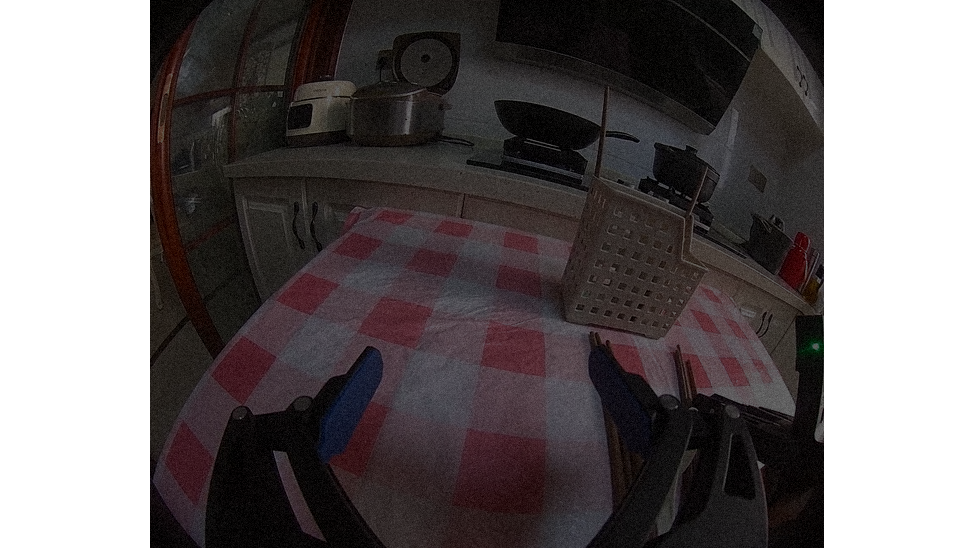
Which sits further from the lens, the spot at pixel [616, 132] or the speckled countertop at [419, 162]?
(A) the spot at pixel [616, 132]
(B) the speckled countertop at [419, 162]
A
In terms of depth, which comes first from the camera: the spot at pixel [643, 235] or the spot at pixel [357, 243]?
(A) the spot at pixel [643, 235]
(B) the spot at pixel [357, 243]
A
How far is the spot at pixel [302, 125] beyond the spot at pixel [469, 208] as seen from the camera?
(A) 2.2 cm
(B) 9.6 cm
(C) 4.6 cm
B
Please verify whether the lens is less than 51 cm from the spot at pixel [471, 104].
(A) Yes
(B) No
B
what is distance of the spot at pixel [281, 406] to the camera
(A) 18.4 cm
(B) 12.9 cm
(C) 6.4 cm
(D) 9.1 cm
B
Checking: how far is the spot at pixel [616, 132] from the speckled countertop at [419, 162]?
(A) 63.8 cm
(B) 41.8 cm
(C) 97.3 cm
A
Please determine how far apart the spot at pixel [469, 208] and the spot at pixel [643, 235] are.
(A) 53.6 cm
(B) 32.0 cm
B
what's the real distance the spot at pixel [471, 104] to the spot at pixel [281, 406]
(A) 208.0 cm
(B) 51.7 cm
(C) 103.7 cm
C
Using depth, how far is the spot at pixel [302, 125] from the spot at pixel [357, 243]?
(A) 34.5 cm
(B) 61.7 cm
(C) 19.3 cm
B
